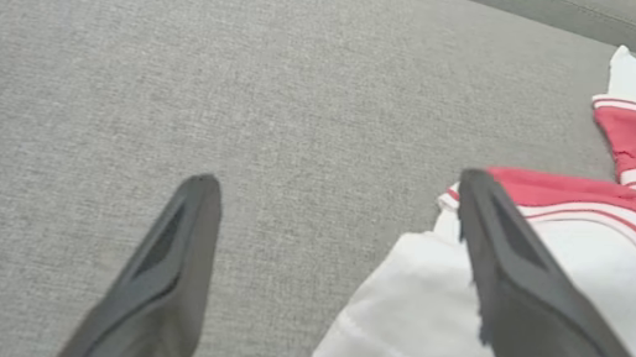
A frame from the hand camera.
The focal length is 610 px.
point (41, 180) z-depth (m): 0.200
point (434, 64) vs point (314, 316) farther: point (434, 64)
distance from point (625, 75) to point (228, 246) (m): 0.312
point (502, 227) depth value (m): 0.088
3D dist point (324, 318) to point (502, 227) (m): 0.117
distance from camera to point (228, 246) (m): 0.203
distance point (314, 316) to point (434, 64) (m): 0.179
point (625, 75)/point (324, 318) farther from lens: point (625, 75)
